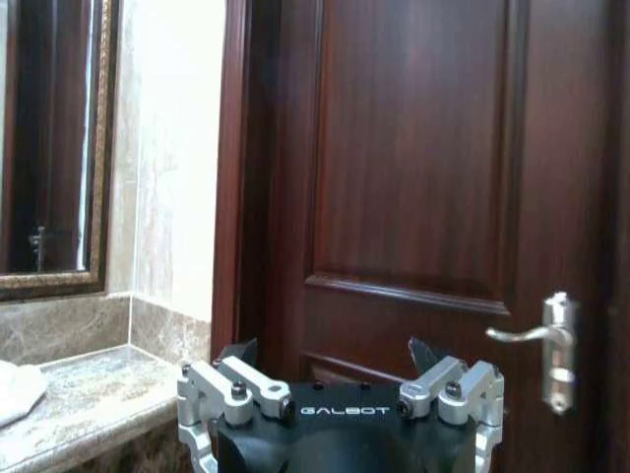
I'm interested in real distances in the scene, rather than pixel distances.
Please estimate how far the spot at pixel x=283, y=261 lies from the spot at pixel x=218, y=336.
Looks like 20.2cm.
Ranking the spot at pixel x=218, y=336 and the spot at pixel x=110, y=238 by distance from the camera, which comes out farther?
The spot at pixel x=110, y=238 is the farther one.
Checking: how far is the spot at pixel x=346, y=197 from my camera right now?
Somewhere near 71.8cm.
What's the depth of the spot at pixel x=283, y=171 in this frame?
The camera is 80.4cm from the spot at pixel x=283, y=171.
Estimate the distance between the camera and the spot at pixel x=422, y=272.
Maybe 63.0cm.
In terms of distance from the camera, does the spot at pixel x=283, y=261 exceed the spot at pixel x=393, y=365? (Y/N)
Y.
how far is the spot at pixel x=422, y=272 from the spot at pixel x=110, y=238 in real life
Approximately 84.2cm.
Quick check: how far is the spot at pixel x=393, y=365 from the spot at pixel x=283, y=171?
The distance is about 42.6cm.
